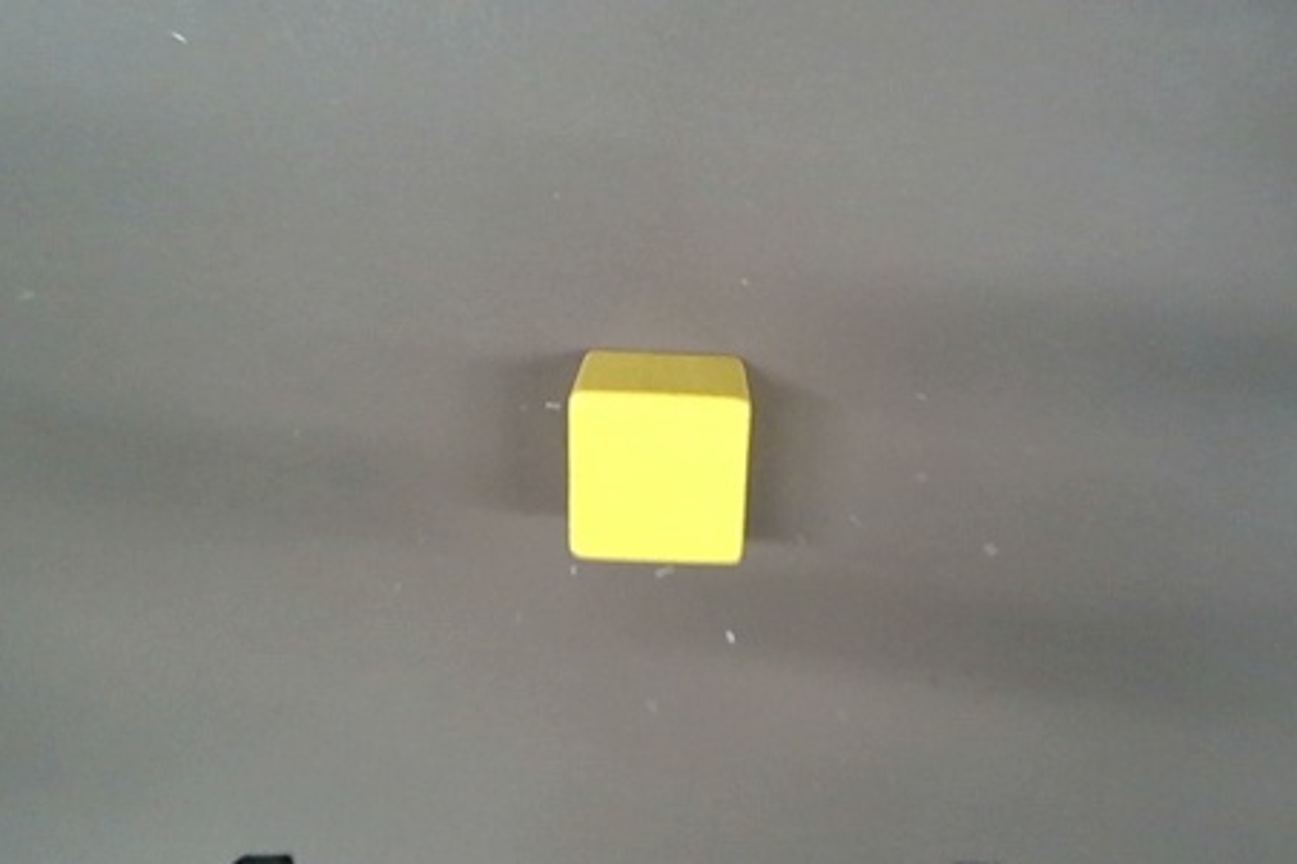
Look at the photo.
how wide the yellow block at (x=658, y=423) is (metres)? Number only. 0.050
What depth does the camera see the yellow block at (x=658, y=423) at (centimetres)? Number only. 30.9
